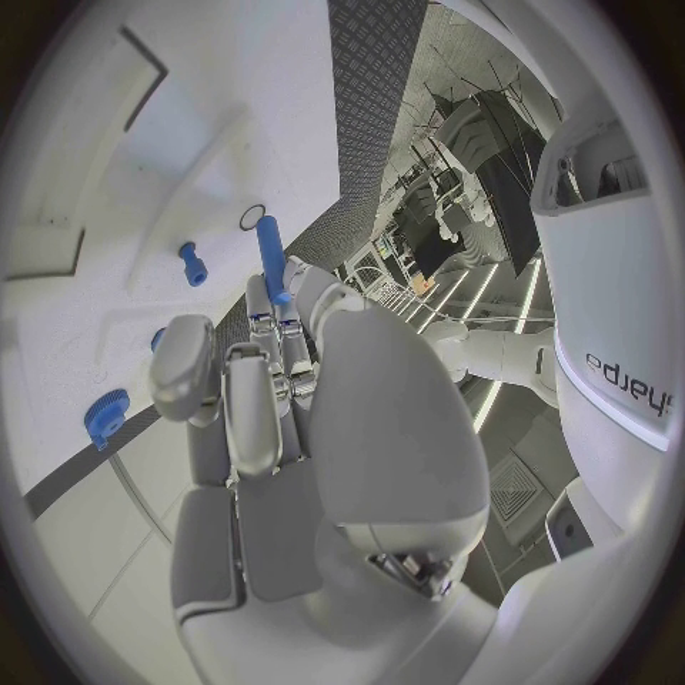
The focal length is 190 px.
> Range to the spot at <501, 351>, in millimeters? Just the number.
324
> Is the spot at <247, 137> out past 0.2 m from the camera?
No
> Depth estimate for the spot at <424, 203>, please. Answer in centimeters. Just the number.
157.0
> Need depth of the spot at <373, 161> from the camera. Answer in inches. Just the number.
7.3
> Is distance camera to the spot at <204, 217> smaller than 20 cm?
Yes
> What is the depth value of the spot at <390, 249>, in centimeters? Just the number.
286.7
